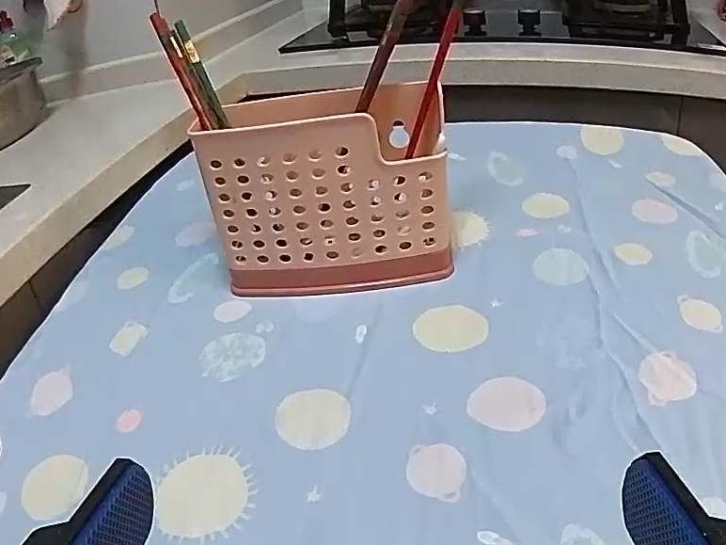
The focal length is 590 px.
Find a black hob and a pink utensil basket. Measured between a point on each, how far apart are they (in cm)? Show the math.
Black hob: at (591, 15), depth ≈ 90.2 cm
Pink utensil basket: at (319, 207), depth ≈ 42.0 cm
Gap in the image plane ≈ 60.0 cm
Depth gap = 90.2 - 42.0 = 48.2 cm
Distance = sqrt(gap in the image plane^2 + depth gap^2) = sqrt(60.0^2 + 48.2^2) = 77.0 cm
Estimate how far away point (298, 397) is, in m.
0.373
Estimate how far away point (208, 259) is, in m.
0.516
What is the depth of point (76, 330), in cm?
45.2
